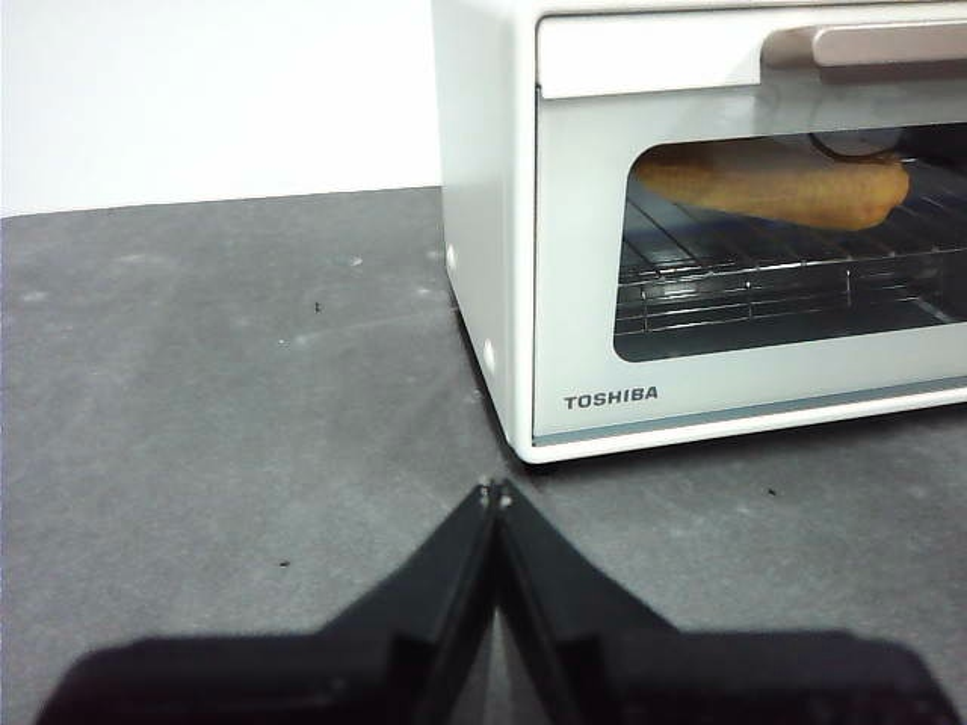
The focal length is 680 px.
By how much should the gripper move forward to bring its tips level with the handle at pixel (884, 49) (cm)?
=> That'd be 11.6 cm.
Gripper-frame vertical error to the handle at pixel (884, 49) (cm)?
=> Move 8.7 cm up.
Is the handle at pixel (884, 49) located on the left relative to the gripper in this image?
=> no
